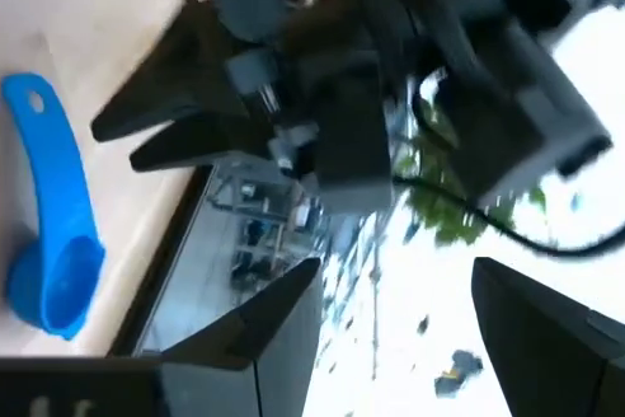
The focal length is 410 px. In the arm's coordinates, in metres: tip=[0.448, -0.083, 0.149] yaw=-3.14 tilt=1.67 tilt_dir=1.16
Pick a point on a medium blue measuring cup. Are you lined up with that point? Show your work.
Medium blue measuring cup: pixel (56, 298)
Spot straight below the gripper: left of the image
Offset right in the image: about -0.130 m, ignoring height (the point only appears right of the landing spot because of the viewpoint)
Offset up in the image: about -0.050 m
Image right, in the arm's axes = (cos(yaw), sin(yaw)) = (cos(-3.14), sin(-3.14)) = (-1.000, -0.002)
Image up, in the arm's axes = (-sin(yaw), cos(yaw)) = (0.002, -1.000)
Move = offset right * image right + offset up * image up = -0.130 * (-1.000, -0.002) + (-0.050) * (0.002, -1.000) = (0.130, 0.050) m
Target = tip + move = (0.448, -0.083) + (0.130, 0.050) = (0.578, -0.033) m
Length of the move = sqrt(0.130^2 + 0.050^2) = 0.139 m
Lined up (within 0.02 m)? 0.139 >= 0.02, so no
